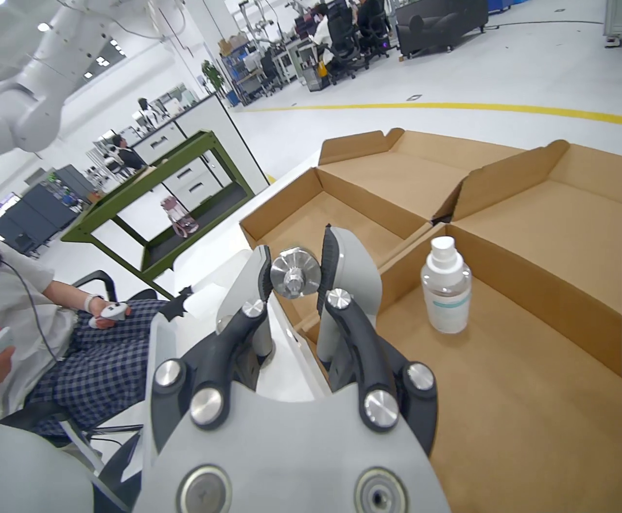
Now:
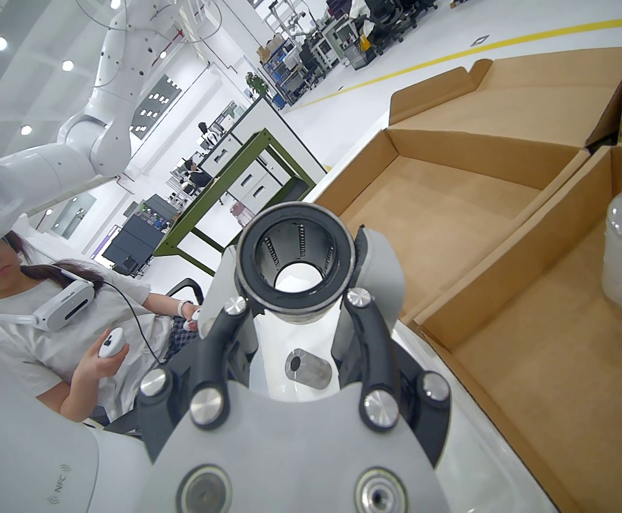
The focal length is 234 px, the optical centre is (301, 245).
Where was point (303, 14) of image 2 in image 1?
[271, 22]
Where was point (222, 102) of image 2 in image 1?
[171, 81]
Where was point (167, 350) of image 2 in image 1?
[67, 348]
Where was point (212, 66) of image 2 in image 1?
[167, 41]
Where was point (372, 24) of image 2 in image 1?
[331, 55]
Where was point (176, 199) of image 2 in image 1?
[94, 175]
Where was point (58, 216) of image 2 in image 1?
out of view
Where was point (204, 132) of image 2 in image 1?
[143, 108]
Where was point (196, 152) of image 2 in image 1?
[129, 126]
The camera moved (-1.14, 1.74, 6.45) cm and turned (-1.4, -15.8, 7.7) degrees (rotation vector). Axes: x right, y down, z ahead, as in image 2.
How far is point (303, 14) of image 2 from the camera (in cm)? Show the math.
In image 1: (271, 22)
Lens distortion: too large to triangulate
Depth by eye ≈ 470.0 cm
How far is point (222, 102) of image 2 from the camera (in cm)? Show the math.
In image 1: (171, 81)
Lens distortion: too large to triangulate
Depth by eye ≈ 564.9 cm
